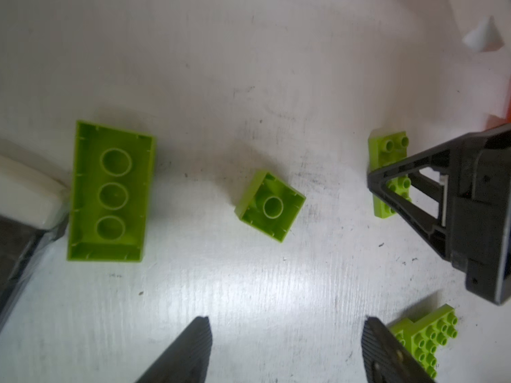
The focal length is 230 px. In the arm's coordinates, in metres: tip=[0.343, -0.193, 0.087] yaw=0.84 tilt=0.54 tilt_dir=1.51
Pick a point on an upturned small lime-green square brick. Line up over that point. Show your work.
Upturned small lime-green square brick: pixel (270, 205)
Spot straight below the gripper: (244, 264)
Error right in the image: about 0.013 m
Error up in the image: about 0.041 m
Image right, in the arm's axes = (cos(yaw), sin(yaw)) = (cos(0.84), sin(0.84)) = (0.667, 0.745)
Image up, in the arm's axes = (-sin(yaw), cos(yaw)) = (-0.745, 0.667)
Move = error right * image right + error up * image up = 0.013 * (0.667, 0.745) + 0.041 * (-0.745, 0.667) = (-0.022, 0.037) m
Goal = tip + move = (0.343, -0.193) + (-0.022, 0.037) = (0.321, -0.156) m
Length of the move = sqrt((-0.022)^2 + 0.037^2) = 0.043 m
Lined up before the move (within 0.02 m)? 0.043 >= 0.02, so no
